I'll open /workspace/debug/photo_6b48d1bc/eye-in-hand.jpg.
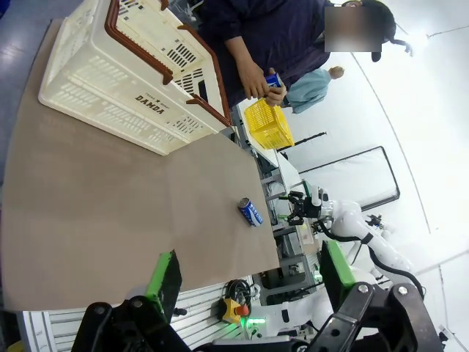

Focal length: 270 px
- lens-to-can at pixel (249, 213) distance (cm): 104.7
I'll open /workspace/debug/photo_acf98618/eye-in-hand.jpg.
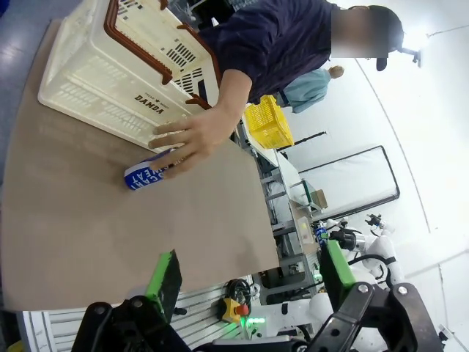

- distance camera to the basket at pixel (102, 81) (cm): 37.9
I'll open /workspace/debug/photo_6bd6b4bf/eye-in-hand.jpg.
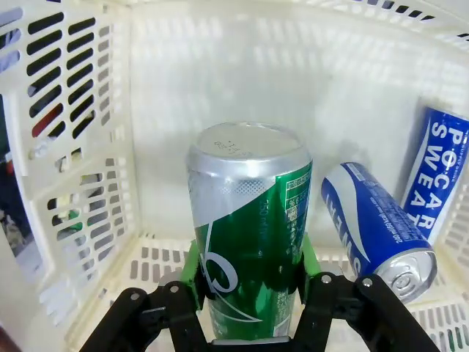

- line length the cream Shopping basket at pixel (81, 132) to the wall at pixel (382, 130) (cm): 25.5
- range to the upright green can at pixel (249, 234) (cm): 9.7
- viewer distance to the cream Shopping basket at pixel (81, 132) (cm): 16.4
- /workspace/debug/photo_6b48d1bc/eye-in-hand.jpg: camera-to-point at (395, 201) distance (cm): 383.3
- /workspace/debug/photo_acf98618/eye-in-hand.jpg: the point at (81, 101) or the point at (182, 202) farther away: point at (182, 202)
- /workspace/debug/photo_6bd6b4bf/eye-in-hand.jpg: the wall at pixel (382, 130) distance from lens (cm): 22.0
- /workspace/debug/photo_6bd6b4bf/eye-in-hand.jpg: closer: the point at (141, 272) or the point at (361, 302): point at (361, 302)
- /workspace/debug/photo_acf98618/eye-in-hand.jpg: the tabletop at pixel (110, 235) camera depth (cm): 45.3
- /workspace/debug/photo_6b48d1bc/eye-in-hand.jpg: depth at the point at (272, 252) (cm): 124.1
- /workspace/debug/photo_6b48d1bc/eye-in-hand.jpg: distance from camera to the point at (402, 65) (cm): 401.6
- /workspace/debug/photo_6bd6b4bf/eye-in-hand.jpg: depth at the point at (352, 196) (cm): 18.8
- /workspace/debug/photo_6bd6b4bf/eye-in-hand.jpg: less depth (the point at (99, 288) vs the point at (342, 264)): point at (99, 288)
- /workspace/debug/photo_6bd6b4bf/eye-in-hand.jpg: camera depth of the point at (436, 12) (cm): 10.9
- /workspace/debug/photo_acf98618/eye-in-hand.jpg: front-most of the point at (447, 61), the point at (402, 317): point at (402, 317)
